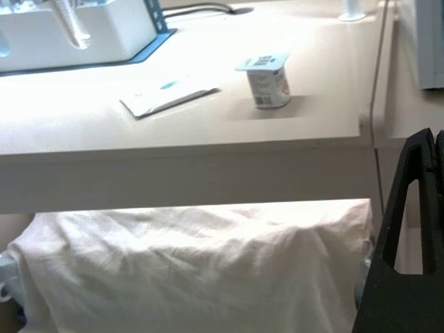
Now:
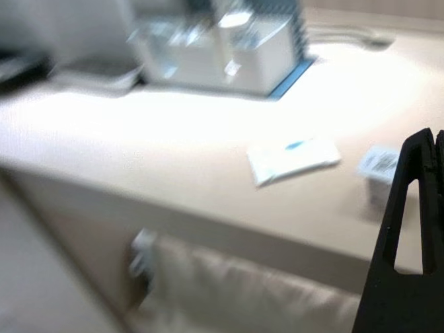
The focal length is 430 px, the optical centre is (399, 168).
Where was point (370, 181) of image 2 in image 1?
[249, 78]
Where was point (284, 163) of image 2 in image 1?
[161, 99]
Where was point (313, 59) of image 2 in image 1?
[174, 30]
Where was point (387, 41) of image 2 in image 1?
[247, 10]
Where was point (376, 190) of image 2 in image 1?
[263, 87]
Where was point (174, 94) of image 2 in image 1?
[13, 76]
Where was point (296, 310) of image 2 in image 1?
[209, 277]
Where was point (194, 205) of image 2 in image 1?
[66, 146]
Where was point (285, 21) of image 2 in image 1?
out of view
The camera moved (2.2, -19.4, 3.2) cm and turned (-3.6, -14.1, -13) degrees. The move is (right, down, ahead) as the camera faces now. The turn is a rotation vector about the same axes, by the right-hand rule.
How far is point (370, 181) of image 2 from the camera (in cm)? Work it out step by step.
Same point in image 1: (249, 78)
Lens distortion: small
Without the rotation = (249, 78) rotated by (3.6, 14.1, 13) degrees = (384, 35)
Disparity in y = 35 − 181 = -146 px
Pixels from centre = 35 − 168 = -133 px
Depth = (focal length × move down − pixels from centre × move ahead) / disparity = (430 × (-19.4) − (-133) × 3.2) / (-146) = (-8342 − (-425.6)) / (-146) = -7916.4 / (-146) = 54.2 cm
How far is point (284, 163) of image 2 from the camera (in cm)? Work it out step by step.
Same point in image 1: (161, 99)
Lens distortion: small
Without the rotation = (161, 99) rotated by (3.6, 14.1, 13) degrees = (304, 42)
Disparity in y = 42 − 163 = -121 px
Pixels from centre = 42 − 168 = -126 px
Depth = (focal length × move down − pixels from centre × move ahead) / disparity = (430 × (-19.4) − (-126) × 3.2) / (-121) = (-8342 − (-403.2)) / (-121) = -7938.8 / (-121) = 65.6 cm
